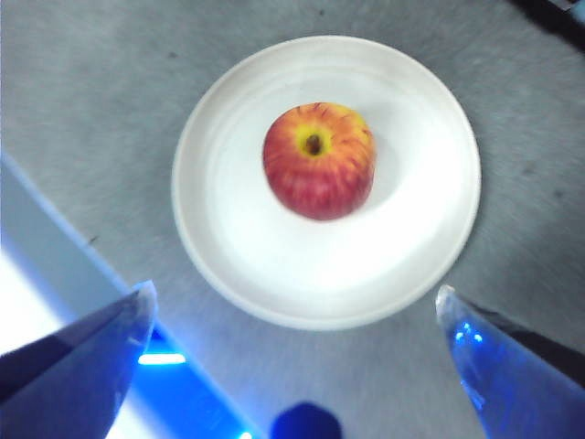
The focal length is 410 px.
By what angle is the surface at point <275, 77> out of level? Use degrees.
23
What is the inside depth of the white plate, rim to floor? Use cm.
1.9
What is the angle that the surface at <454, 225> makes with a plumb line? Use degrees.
47
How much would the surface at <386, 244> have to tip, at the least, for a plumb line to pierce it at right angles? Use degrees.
5
